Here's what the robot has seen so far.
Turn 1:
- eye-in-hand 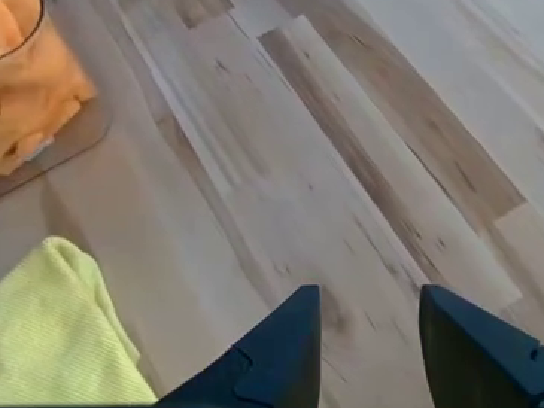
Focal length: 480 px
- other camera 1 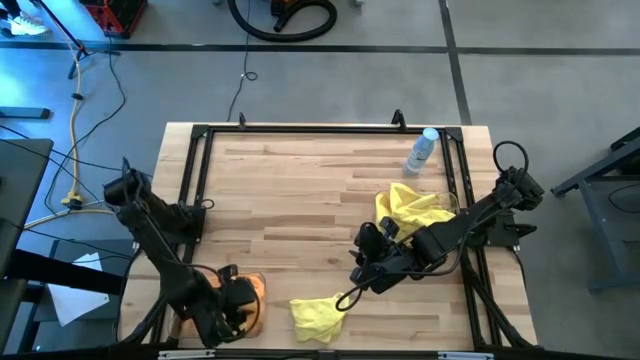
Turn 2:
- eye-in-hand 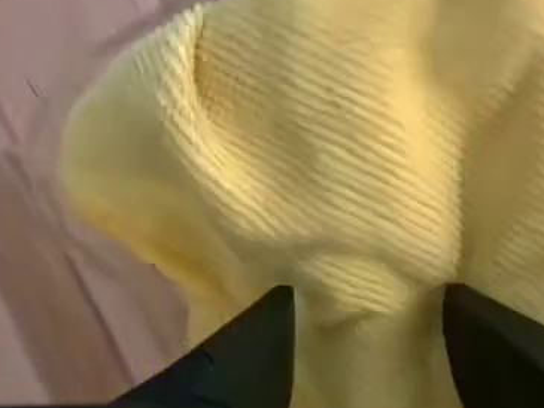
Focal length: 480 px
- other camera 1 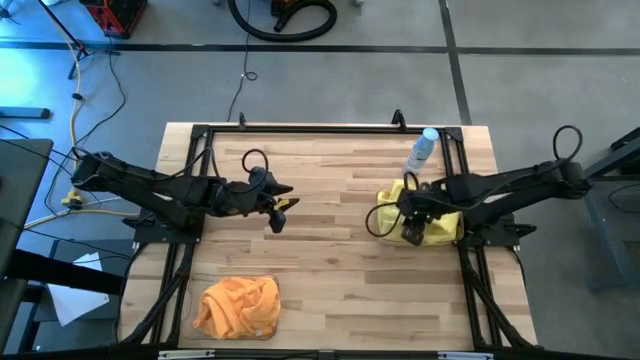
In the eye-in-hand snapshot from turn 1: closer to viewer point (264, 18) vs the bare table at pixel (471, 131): bare table at pixel (471, 131)
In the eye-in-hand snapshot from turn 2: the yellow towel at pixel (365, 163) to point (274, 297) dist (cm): 3.2
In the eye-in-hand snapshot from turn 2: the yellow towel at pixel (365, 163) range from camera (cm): 9.0
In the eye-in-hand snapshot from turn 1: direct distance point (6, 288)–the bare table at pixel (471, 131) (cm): 32.3
